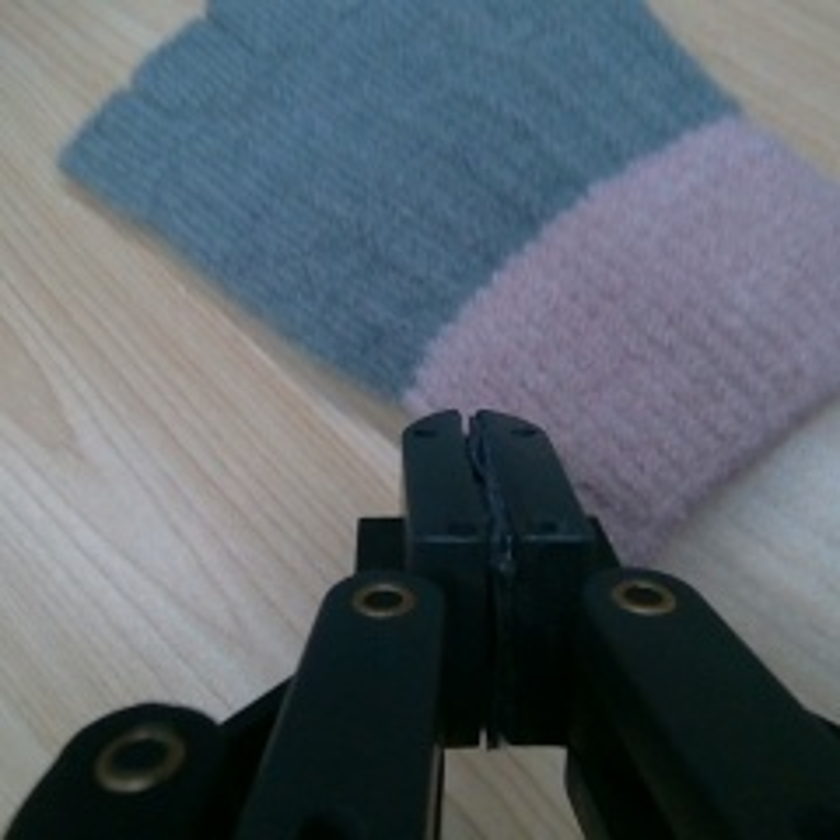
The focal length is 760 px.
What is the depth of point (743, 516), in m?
0.13
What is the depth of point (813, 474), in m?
0.13
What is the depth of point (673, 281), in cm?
12.4
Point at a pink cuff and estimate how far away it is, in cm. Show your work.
Position in the image: (694, 351)
Edge pixels: (574, 208), (761, 452)
Apparent span = sqrt((761 - 574)^2 + (452 - 208)^2) = 307 px
True span: about 5.2 cm
Distance from the camera = focal length * true span / apparent span = 760 * 5.2 / 307 = 12.9 cm
